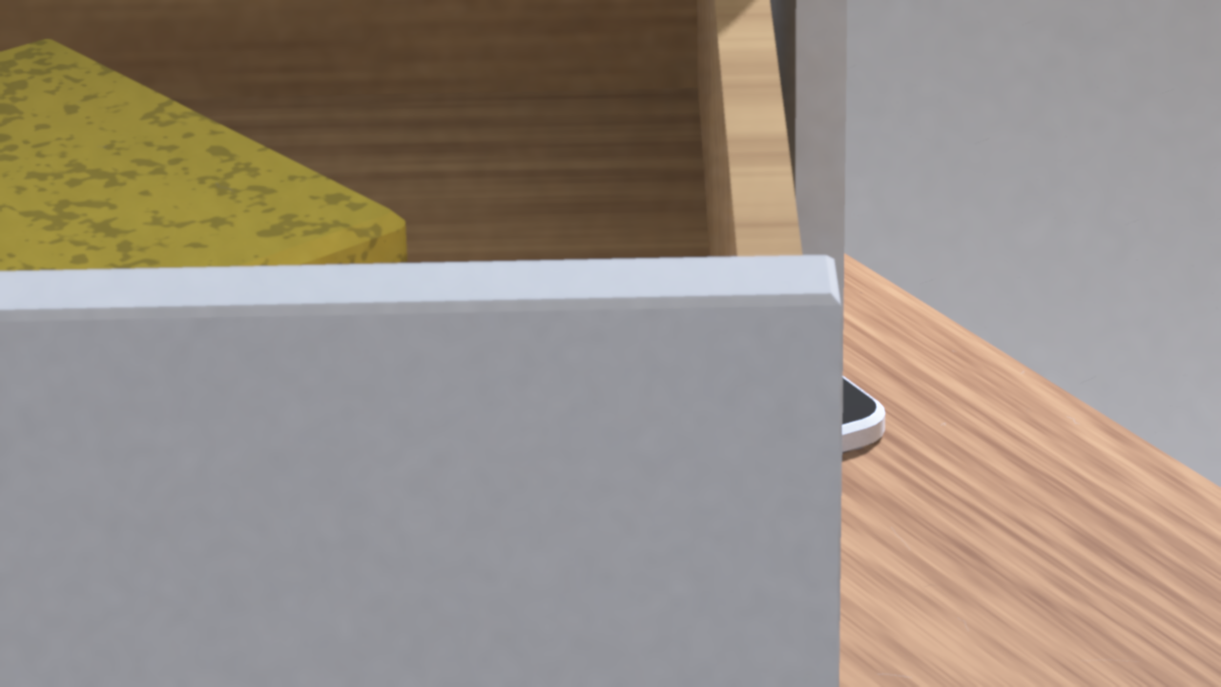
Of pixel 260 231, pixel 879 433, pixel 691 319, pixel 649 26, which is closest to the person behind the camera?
pixel 691 319

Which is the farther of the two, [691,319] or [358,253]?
[358,253]

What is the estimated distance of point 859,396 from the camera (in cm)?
88.5

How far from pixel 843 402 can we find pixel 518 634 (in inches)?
19.39

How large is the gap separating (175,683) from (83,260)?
0.10 meters

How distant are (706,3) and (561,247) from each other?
47 mm

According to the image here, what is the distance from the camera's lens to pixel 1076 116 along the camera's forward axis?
2.84 metres

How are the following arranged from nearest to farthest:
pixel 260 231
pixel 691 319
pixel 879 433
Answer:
pixel 691 319 → pixel 260 231 → pixel 879 433

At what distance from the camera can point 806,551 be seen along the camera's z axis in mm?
390

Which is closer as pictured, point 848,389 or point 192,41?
point 192,41

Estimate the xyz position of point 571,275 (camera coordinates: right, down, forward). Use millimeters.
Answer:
(-4, -8, 382)

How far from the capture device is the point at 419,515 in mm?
388

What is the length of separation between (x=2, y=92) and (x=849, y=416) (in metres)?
0.38

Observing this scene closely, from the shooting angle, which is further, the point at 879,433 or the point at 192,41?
the point at 879,433

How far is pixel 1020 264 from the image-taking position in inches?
101.57

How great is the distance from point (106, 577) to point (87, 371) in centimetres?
2.7

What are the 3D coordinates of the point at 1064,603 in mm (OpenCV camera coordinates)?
(107, 62, 805)

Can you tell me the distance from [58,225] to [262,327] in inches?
4.88

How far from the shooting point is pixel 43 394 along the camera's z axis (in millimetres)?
381

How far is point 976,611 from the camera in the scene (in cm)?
80.3

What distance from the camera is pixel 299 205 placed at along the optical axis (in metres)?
0.50

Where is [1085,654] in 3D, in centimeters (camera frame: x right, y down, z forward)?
(11.0, 7.2, 78.5)

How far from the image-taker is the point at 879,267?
2580mm
